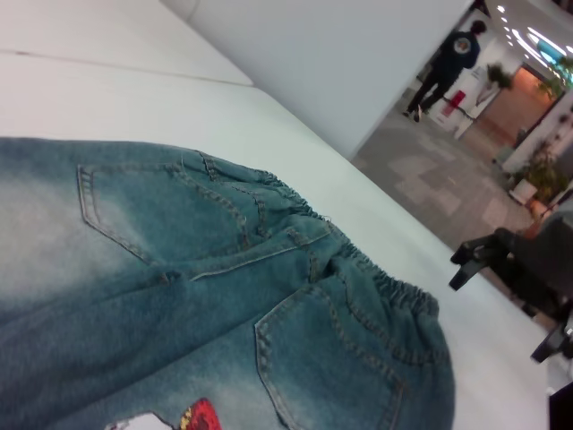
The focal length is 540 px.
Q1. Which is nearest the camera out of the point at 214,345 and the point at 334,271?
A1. the point at 214,345

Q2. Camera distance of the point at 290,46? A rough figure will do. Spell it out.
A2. nine hundred twenty-three millimetres

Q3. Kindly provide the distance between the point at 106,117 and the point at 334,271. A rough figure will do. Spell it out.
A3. two hundred forty-nine millimetres

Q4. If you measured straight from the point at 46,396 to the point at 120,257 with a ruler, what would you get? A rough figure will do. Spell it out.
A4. one hundred twenty millimetres

